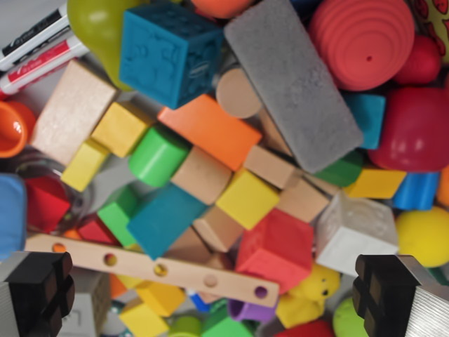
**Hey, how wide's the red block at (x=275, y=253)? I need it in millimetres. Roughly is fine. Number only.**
77

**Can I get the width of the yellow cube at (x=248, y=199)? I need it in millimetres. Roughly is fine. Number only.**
45

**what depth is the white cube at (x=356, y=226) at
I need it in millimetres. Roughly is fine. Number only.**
319

